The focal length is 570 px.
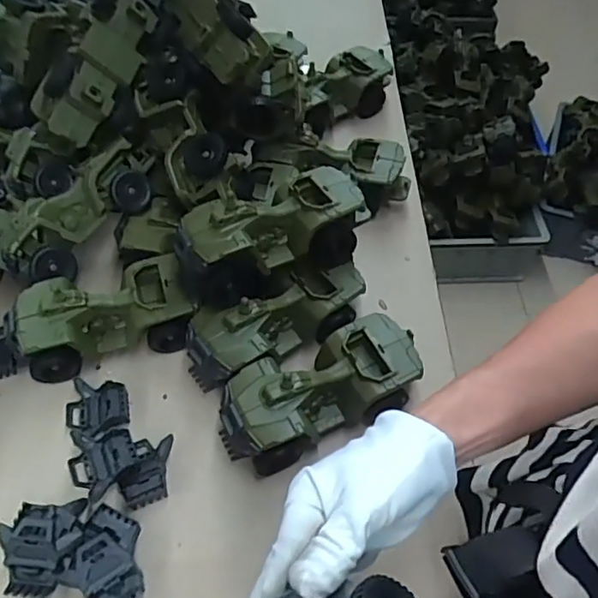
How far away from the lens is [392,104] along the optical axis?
84.1 cm

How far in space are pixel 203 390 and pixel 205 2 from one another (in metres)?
0.435

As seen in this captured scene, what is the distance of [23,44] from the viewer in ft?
1.941

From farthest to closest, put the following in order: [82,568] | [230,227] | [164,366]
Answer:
[164,366]
[230,227]
[82,568]

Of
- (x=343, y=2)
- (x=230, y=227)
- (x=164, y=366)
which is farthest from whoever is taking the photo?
(x=343, y=2)

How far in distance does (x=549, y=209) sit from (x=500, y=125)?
0.801ft

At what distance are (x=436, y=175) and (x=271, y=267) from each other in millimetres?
914

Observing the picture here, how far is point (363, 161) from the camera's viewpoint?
2.301ft

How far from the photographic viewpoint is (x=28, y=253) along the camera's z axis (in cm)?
57.5

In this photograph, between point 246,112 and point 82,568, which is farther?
point 246,112

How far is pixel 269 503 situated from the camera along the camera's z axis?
506 millimetres

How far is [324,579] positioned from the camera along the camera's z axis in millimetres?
286

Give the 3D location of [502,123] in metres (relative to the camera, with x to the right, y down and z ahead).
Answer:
(0.505, -0.435, 1.427)

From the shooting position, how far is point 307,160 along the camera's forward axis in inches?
27.49

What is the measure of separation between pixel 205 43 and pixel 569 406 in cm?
49.3

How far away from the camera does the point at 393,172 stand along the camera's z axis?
26.52 inches

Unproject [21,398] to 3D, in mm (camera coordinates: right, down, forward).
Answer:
(-268, 97, 556)

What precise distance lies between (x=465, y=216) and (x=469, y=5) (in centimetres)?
73.5

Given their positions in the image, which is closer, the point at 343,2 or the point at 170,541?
the point at 170,541

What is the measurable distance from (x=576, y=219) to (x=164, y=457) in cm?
129.9

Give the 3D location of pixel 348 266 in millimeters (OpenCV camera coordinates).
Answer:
(50, -32, 581)

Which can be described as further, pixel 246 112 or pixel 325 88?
pixel 325 88

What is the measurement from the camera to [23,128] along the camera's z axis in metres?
0.665
